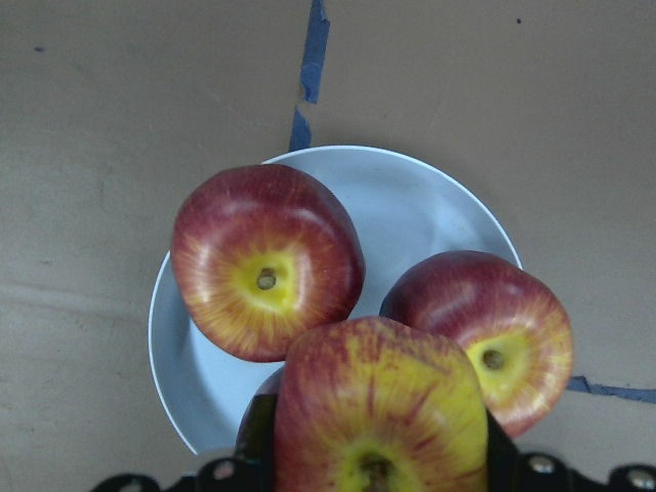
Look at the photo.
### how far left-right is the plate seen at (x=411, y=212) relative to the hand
right: 2.7 centimetres

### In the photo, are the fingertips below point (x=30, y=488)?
no

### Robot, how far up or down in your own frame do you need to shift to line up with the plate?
up: 6.7 centimetres

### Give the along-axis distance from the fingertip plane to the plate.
8.0 centimetres

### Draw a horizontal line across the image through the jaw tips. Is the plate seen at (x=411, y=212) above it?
yes

